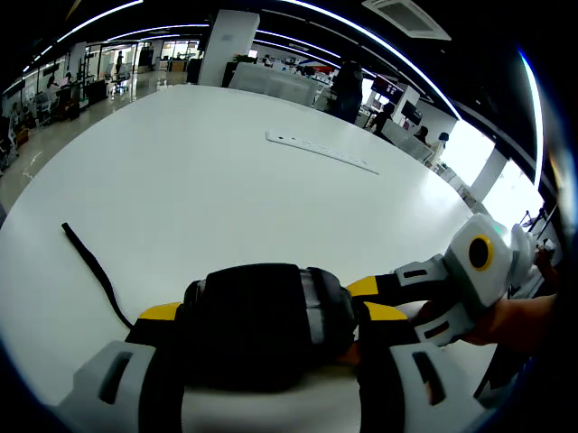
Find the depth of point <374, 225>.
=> 26 cm.
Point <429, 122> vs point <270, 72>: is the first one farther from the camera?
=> Yes.
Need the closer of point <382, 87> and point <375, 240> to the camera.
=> Point <375, 240>.
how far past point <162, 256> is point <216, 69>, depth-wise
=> 319 cm.
